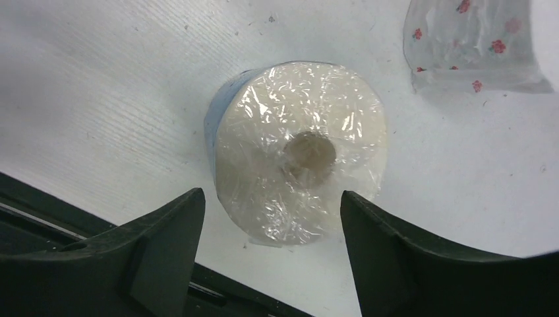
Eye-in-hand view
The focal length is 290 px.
In the gripper's forward direction, the gap from the tips to the blue roll near 299,156 measures 22 mm.
Measured against the claw, the blue roll near 299,156 lies right.
